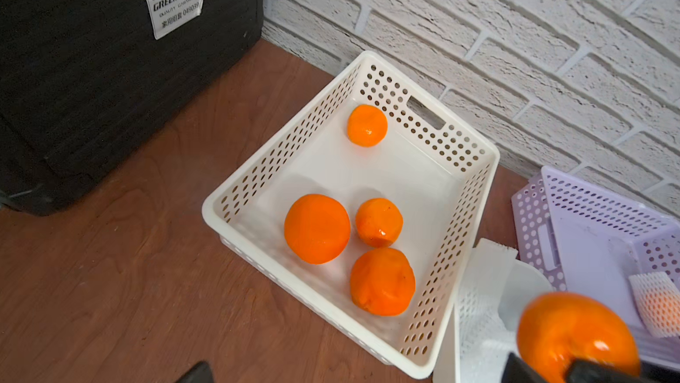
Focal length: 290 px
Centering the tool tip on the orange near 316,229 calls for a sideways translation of 4.9 centimeters left.
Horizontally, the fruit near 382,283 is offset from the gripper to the right.
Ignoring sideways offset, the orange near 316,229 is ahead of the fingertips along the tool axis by 21.2 centimeters.
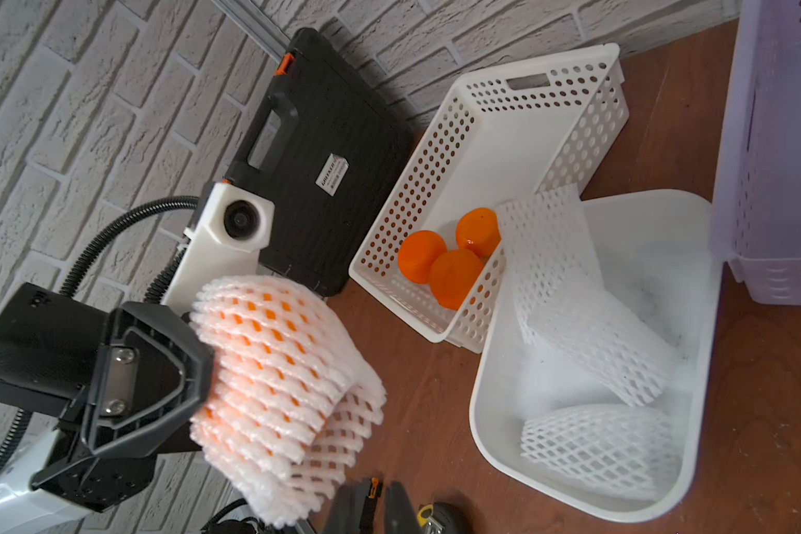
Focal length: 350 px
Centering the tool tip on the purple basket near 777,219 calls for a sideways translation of 30.9 centimeters right.
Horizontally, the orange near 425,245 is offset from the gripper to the right.
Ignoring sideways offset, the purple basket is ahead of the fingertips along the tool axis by 20.6 centimeters.
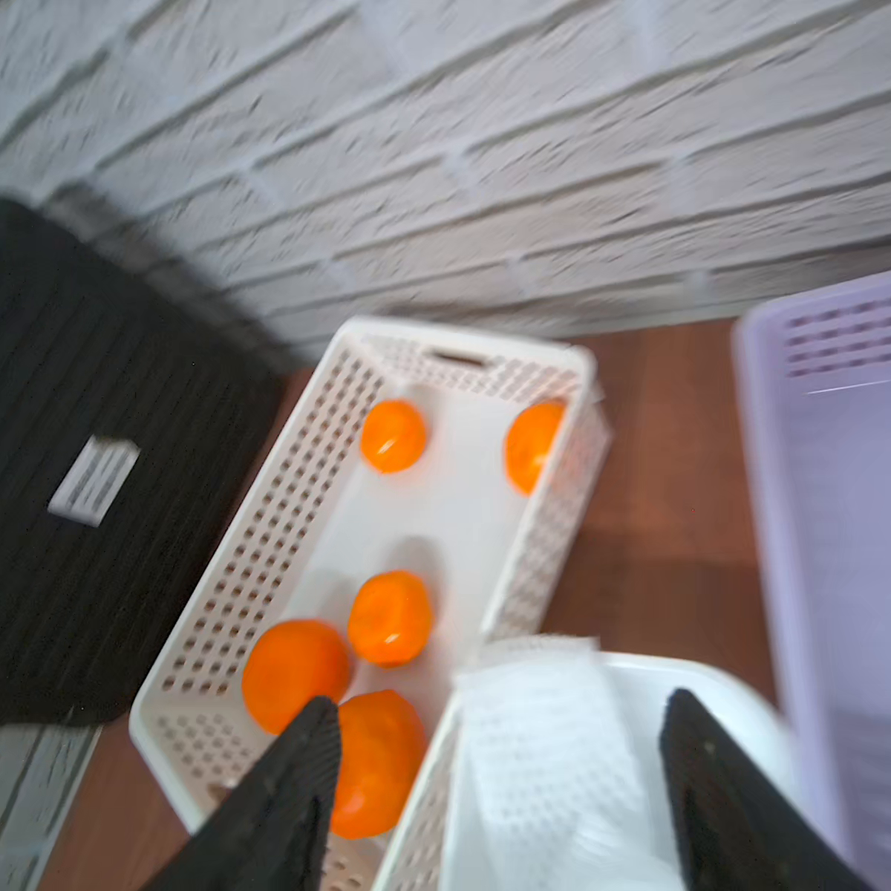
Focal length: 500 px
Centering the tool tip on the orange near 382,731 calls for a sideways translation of 7.2 centimeters left.
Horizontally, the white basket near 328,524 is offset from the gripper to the left.
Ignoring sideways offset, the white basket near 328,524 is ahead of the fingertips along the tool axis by 31.3 centimeters.
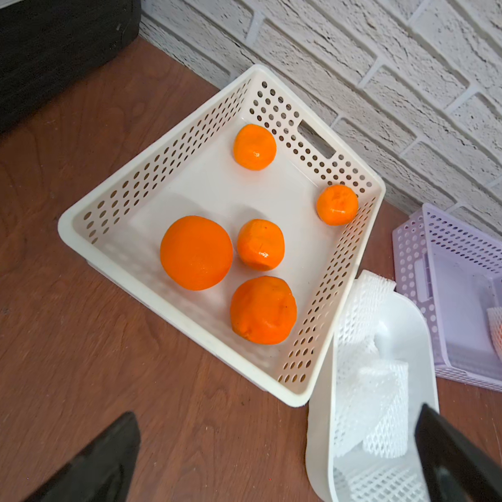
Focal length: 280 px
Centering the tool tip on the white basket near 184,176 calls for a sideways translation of 12.8 centimeters left.
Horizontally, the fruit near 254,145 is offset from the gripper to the left.
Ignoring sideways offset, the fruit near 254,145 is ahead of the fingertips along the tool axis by 35.6 centimeters.
